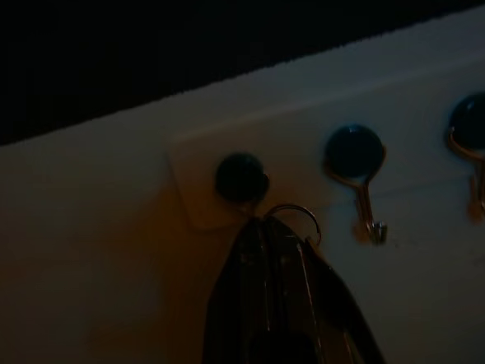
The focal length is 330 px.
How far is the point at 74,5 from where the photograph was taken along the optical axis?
0.148m

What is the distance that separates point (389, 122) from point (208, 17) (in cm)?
8.7

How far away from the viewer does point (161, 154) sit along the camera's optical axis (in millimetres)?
142

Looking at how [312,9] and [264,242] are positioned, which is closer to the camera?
[264,242]

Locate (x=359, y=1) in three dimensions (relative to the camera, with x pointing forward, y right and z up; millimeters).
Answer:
(134, 47, 72)

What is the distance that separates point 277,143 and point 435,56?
0.068 m

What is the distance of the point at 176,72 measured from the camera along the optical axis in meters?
0.145

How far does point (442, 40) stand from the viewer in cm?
12.7

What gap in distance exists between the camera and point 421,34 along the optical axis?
0.129 meters

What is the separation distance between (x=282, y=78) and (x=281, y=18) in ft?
0.084

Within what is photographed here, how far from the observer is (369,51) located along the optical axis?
13.3 centimetres

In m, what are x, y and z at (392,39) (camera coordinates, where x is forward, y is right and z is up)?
(0.131, 0.058, 0.055)

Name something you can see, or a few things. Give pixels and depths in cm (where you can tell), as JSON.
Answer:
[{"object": "key ring", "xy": [297, 214]}, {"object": "endmost hook knob", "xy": [241, 176], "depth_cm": 13.6}]

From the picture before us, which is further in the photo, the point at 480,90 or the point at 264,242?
the point at 480,90

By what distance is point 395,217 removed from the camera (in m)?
0.135

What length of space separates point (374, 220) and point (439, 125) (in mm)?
44

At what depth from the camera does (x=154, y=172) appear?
14.3 centimetres
